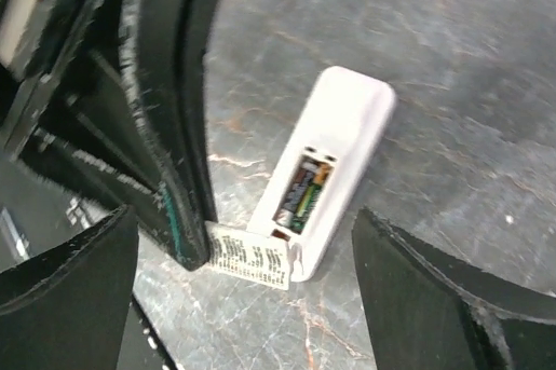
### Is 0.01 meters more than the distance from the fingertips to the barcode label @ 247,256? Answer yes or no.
no

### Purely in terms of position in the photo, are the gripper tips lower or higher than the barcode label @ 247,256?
higher

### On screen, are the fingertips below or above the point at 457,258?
above

